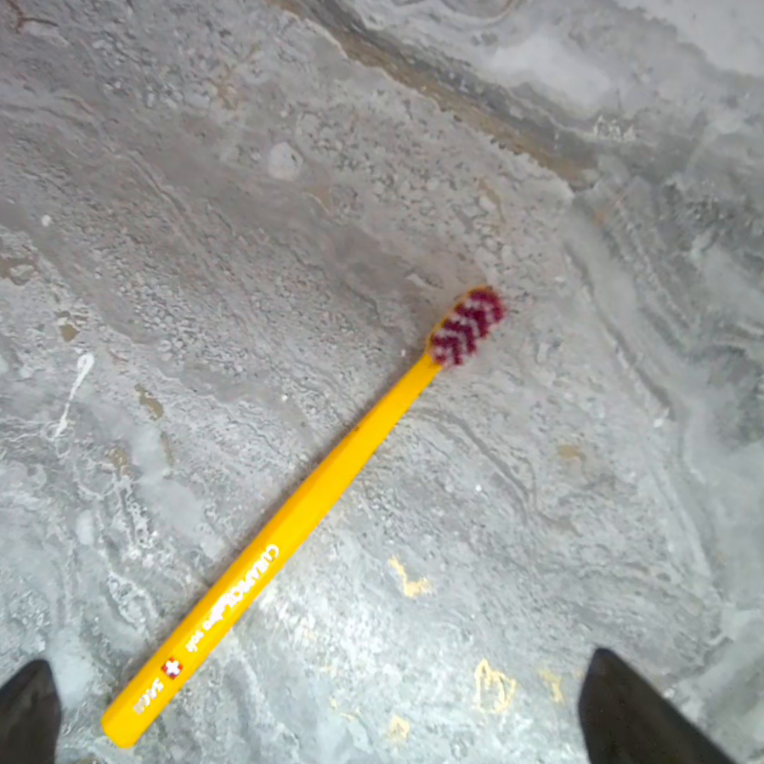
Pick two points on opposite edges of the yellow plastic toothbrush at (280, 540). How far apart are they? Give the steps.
True size ≈ 17.6 cm
Opposite edges: (109, 738), (495, 292)
Apparent size = √((495 − 109)² + (738 − 292)²) = 590 px
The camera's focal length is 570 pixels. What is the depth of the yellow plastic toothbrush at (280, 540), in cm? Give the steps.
Distance = focal length × true size ÷ apparent size = 570 × 17.6 ÷ 590 = 17.0 cm
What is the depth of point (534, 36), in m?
0.163
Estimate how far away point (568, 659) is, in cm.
17.8
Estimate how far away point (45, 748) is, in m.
0.089
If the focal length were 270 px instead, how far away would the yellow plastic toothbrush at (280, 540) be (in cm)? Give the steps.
Distance = focal length × true size ÷ apparent size = 270 × 17.6 ÷ 590 = 8.1 cm
